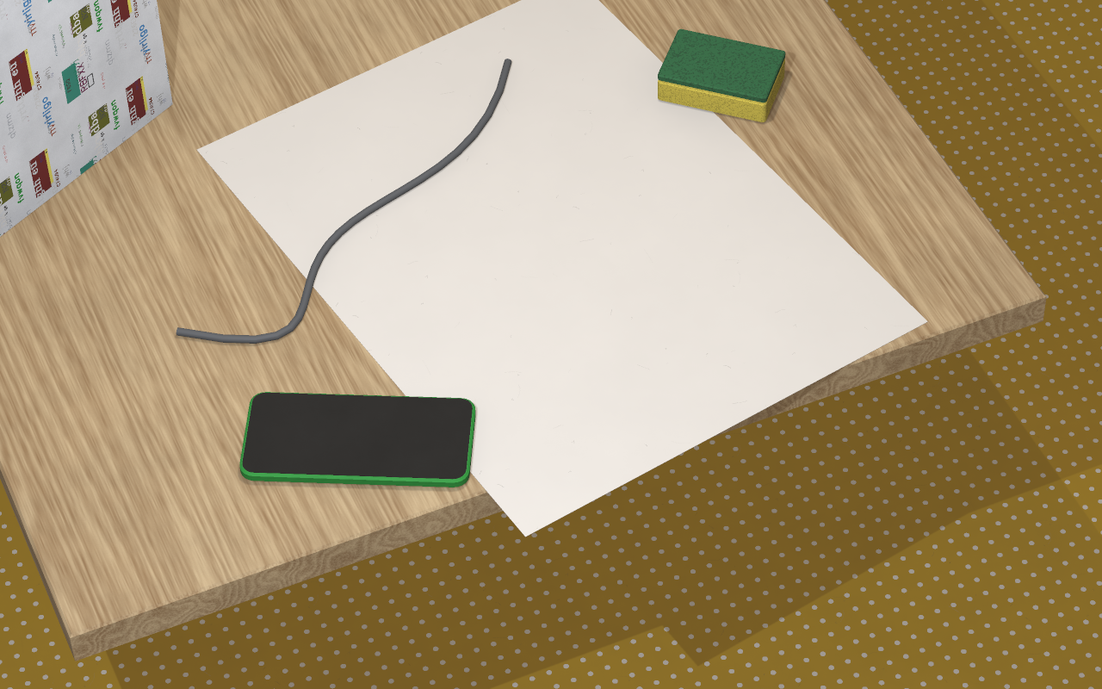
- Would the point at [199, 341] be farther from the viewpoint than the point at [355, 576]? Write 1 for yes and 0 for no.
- 0
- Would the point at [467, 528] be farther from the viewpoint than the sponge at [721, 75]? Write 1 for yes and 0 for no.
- 1
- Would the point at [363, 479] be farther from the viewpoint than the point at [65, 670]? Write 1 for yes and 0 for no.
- 0
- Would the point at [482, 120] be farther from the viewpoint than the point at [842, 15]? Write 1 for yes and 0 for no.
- 0
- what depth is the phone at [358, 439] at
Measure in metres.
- Approximately 2.14 m
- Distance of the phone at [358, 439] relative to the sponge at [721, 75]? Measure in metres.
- Approximately 0.43 m
